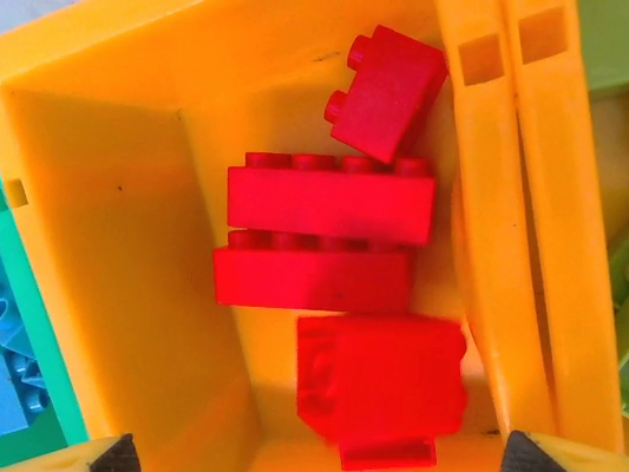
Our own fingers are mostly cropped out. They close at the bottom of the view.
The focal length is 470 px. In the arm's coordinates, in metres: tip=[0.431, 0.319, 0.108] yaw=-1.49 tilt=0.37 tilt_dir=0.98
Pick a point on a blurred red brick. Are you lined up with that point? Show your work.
Blurred red brick: pixel (380, 395)
Spot straight below the gripper: (364, 371)
Error right in the image ≈ 0.004 m
Error up in the image ≈ -0.007 m
Image right, in the arm's axes = (cos(yaw), sin(yaw)) = (cos(-1.49), sin(-1.49)) = (0.081, -0.997)
Image up, in the arm's axes = (-sin(yaw), cos(yaw)) = (0.997, 0.081)
Move = error right · image right + error up · image up = 0.004 · (0.081, -0.997) + (-0.007) · (0.997, 0.081) = (-0.007, -0.005) m
Goal = tip + move = (0.431, 0.319) + (-0.007, -0.005) = (0.424, 0.314) m
Distance to move = √((-0.007)² + (-0.005)²) = 0.009 m
Lined up (within 0.02 m)? 0.009 < 0.02, so yes
